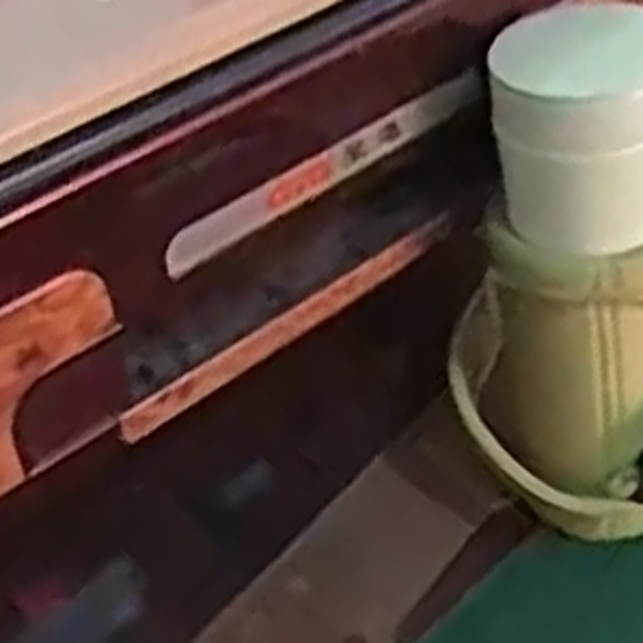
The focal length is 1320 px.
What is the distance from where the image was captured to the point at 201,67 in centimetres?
41.2

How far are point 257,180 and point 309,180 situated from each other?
0.022 m

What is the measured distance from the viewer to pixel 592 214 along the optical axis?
46.6 cm

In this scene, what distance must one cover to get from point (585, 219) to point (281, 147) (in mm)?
112

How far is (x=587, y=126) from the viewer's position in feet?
1.489

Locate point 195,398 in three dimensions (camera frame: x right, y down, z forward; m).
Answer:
(-0.044, 0.027, 0.464)

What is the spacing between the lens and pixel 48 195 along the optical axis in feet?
1.266

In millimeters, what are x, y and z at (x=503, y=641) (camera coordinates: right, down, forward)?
(73, 128, 525)

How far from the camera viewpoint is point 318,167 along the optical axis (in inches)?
18.03

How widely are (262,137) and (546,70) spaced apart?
0.330 feet

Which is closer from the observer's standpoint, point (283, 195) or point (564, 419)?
point (283, 195)

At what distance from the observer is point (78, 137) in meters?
0.391

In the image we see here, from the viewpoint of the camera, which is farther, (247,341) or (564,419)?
(564,419)

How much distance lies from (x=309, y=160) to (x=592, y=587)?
0.221 metres

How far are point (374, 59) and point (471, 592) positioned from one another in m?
0.226

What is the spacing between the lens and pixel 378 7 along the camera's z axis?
447 mm

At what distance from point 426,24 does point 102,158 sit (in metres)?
0.133

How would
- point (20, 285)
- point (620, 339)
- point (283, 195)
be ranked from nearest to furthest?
point (20, 285), point (283, 195), point (620, 339)

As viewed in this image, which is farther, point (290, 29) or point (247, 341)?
point (247, 341)

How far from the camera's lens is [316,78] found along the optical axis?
0.442 metres

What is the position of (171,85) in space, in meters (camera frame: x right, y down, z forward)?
(-0.046, -0.073, 0.408)

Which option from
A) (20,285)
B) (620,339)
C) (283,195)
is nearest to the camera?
(20,285)

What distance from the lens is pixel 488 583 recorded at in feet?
1.794
